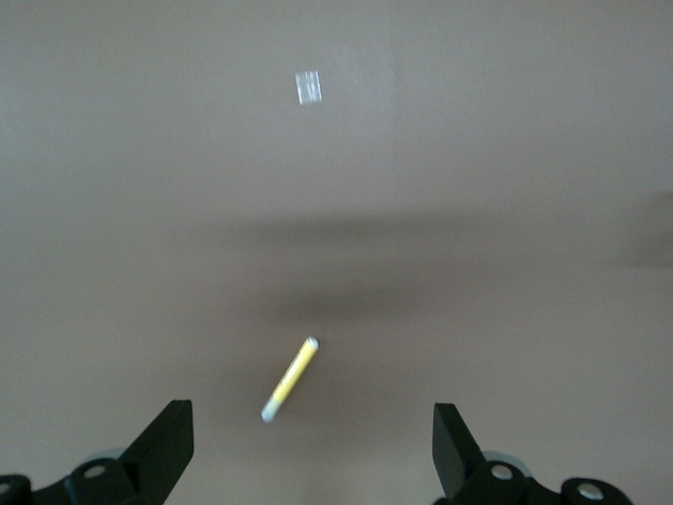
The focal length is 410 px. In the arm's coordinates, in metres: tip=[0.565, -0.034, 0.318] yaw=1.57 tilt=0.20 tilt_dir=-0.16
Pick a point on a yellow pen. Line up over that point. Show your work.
Yellow pen: pixel (305, 355)
Where the gripper would land: (339, 232)
Error right in the picture ≈ -0.046 m
Error up in the picture ≈ -0.155 m
Picture right, in the arm's axes = (cos(yaw), sin(yaw)) = (cos(1.57), sin(1.57)) = (0.001, 1.000)
Picture up, in the arm's axes = (-sin(yaw), cos(yaw)) = (-1.000, 0.001)
Move = error right × picture right + error up × picture up = -0.046 × (0.001, 1.000) + (-0.155) × (-1.000, 0.001) = (0.155, -0.046) m
Goal = tip + move = (0.565, -0.034) + (0.155, -0.046) = (0.720, -0.080) m
Length of the move = √(0.155² + (-0.046)²) = 0.162 m
Lined up before the move (within 0.02 m)? 0.162 ≥ 0.02, so no
